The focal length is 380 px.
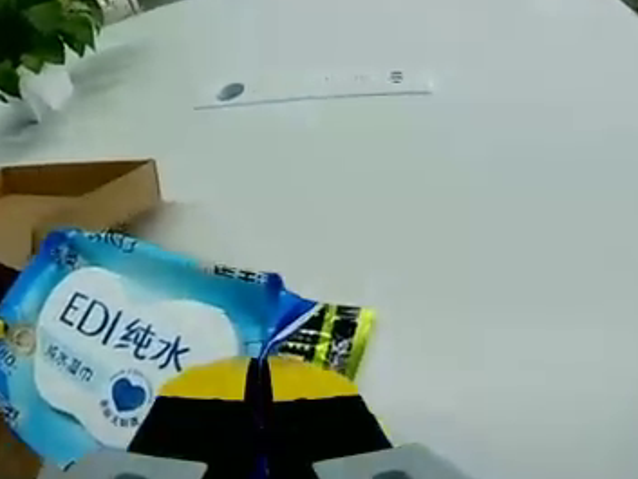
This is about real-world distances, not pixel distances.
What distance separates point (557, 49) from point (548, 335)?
0.383 metres

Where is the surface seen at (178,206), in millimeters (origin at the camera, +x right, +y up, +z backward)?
(-132, 29, -340)

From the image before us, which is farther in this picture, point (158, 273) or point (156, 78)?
point (156, 78)

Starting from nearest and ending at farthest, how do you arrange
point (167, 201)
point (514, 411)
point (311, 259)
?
point (514, 411), point (311, 259), point (167, 201)

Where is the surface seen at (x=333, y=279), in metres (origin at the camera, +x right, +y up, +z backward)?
(0.010, -0.028, -0.264)

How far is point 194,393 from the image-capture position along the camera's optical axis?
0.089 m

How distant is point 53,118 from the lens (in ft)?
1.877

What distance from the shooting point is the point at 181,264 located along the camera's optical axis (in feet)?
0.505

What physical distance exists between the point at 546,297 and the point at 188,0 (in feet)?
3.476

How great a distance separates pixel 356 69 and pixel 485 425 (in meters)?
0.393

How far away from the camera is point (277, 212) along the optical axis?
0.312 metres

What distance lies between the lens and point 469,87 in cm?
36.3

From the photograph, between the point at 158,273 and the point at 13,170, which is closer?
the point at 158,273

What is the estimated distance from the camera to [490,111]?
13.22 inches

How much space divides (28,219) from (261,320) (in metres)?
0.318

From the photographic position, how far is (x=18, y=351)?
5.39 inches

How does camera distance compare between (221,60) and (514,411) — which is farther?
(221,60)

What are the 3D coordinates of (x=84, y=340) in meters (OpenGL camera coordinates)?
(-0.100, -0.048, -0.141)

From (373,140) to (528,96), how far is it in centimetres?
18.1

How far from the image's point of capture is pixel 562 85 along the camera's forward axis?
13.29 inches

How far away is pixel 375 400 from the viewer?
0.208 metres

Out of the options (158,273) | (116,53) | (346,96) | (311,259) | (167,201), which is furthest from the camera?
(116,53)

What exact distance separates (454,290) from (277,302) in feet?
0.481
